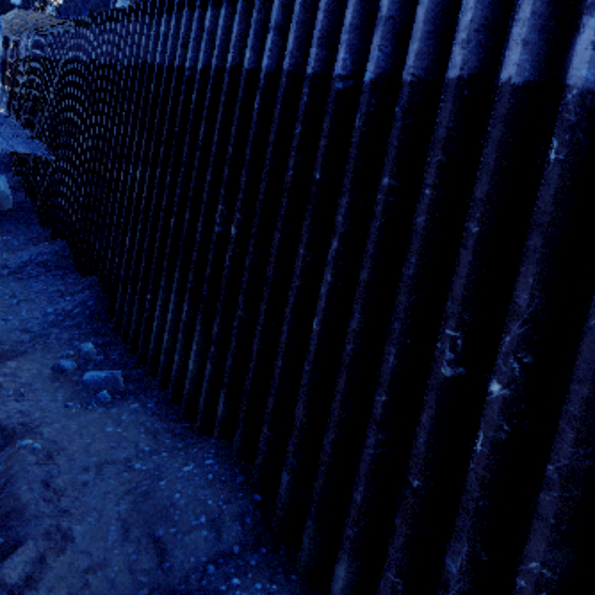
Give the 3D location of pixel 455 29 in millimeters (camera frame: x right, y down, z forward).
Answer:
(1267, -2158, 4309)

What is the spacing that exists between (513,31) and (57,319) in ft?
32.7

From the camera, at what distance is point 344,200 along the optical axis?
528 centimetres

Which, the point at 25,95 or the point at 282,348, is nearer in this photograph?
the point at 282,348

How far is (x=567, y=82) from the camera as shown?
11.3 feet

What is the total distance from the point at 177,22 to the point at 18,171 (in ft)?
55.6

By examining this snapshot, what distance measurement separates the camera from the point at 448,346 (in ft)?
14.3

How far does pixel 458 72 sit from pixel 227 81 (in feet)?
13.2

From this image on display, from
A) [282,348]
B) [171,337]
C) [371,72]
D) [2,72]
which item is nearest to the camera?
[371,72]

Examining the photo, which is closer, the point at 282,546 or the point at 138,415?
the point at 282,546

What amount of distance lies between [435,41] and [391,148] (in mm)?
943

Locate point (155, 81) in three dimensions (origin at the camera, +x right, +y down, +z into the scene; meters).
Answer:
(-2.55, -3.90, 9.60)

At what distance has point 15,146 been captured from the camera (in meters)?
16.4

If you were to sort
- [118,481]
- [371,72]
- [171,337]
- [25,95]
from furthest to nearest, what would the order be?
1. [25,95]
2. [171,337]
3. [118,481]
4. [371,72]

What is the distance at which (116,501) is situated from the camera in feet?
21.2

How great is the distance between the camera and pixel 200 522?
620cm

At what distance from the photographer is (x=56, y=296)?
1225 cm

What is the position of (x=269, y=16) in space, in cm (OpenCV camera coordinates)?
(-35, -351, 659)

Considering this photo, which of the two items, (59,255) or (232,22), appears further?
(59,255)

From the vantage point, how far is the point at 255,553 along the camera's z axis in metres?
6.06

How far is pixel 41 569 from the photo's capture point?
18.2ft

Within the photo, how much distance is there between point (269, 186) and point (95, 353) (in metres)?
5.16

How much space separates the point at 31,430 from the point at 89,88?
931 cm
